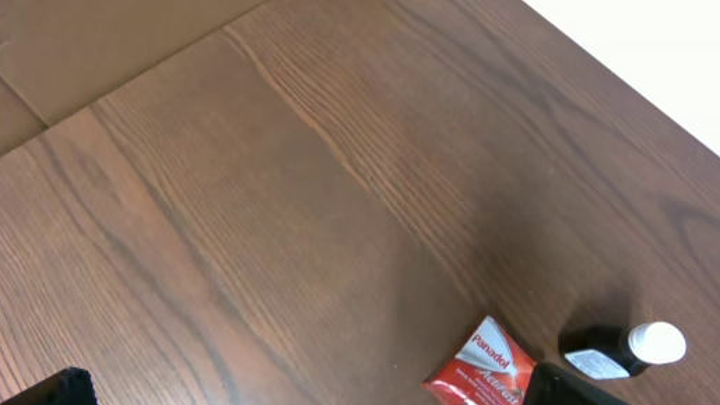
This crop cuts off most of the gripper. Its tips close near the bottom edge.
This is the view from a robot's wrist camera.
how far is the white cap seen at (657, 347) in front of gripper along the direction its pointing
In cm, please. No need to be exact.
Answer:
19
After going 10 cm forward, am I still short of the red packet seen at (481, 383)?
Answer:
yep
I'm aiming for the white cap seen at (657, 347): left or right from here?
Answer:
right
Is the red packet seen at (481, 383) located at the right of the gripper, in this picture?
Answer:
yep
